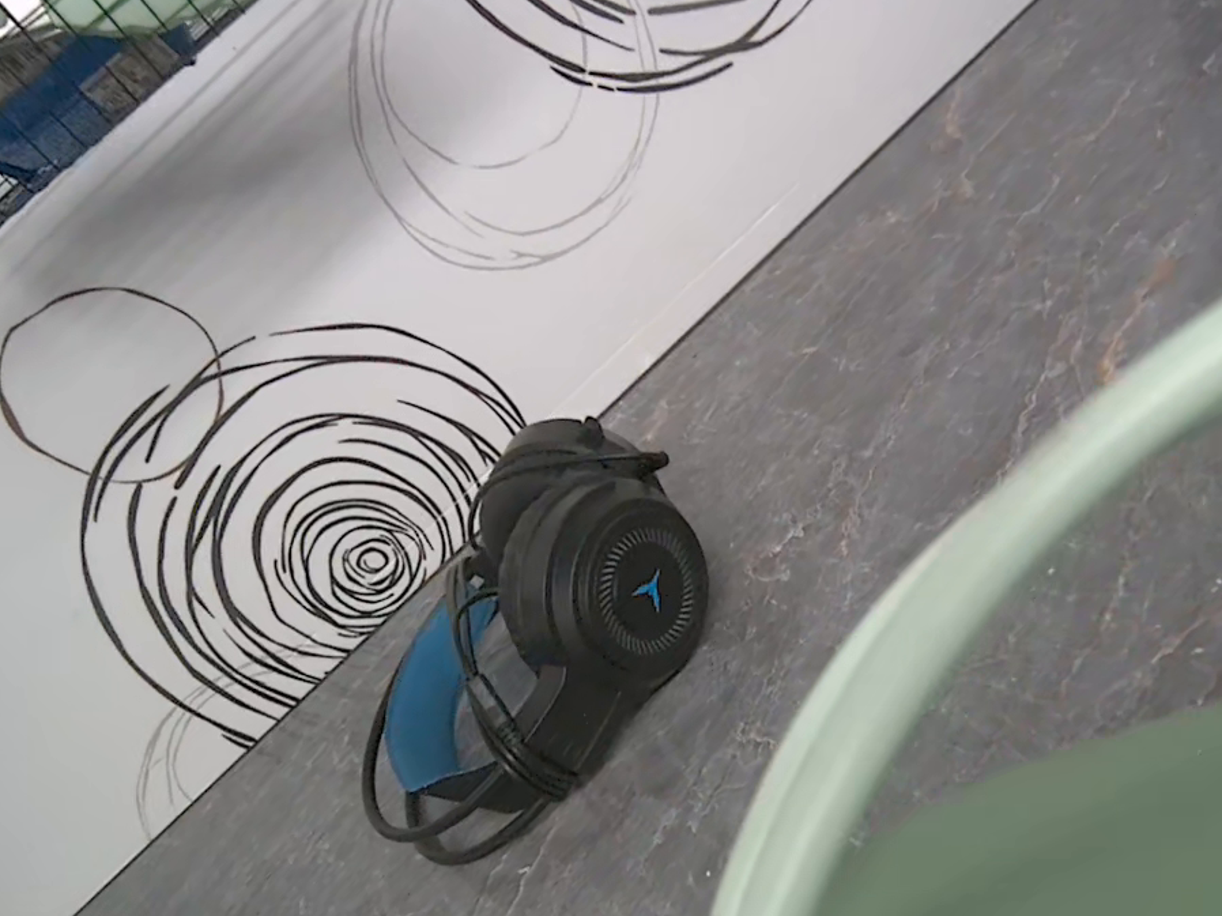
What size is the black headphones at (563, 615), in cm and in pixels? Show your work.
Real span ≈ 22.7 cm
Edges: (440, 862), (646, 450)
Span in the image = √((646 - 440)² + (862 - 450)²) = 461 px
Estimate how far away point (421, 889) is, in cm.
47.0
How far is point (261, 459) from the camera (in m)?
0.619
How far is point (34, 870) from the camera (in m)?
0.669
